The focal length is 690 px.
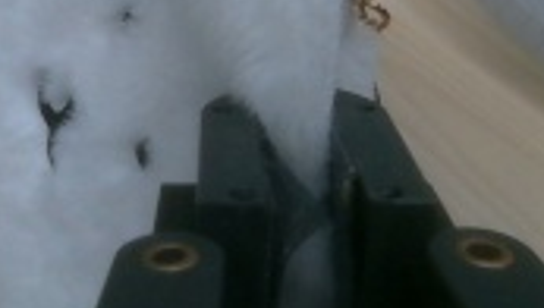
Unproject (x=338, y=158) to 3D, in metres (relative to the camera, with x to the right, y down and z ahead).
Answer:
(0.008, 0.000, 0.088)

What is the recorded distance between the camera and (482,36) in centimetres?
27.4

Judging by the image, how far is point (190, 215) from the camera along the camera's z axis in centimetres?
8.2

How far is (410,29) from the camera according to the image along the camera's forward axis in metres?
0.269

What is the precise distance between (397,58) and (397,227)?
0.194 metres

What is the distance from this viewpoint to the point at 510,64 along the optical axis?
0.271 m

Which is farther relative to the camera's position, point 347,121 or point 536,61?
point 536,61

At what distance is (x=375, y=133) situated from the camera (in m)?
0.091

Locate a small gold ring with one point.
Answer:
(372,11)

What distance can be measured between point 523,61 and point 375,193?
217 millimetres

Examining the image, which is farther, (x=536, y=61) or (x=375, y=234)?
(x=536, y=61)

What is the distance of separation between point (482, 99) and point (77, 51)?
0.174m

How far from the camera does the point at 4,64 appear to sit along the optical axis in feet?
0.473

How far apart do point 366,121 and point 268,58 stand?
0.016m

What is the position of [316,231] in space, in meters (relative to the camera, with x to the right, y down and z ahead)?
(0.006, 0.010, 0.091)

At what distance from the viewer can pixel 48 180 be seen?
0.140m

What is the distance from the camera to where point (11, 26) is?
0.143 metres
